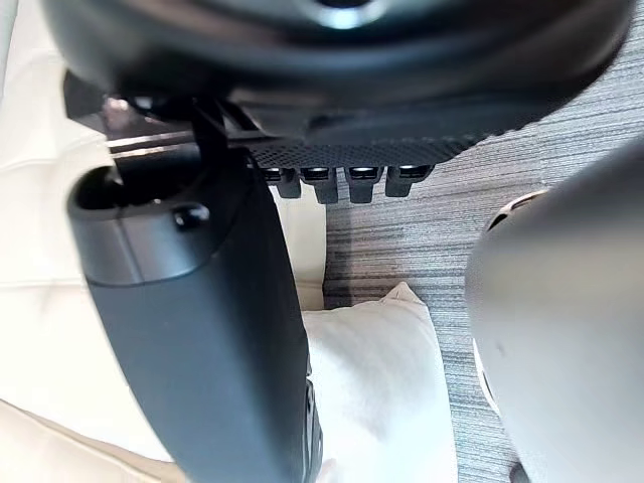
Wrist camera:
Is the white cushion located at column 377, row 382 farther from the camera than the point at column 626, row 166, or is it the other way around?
The white cushion located at column 377, row 382.
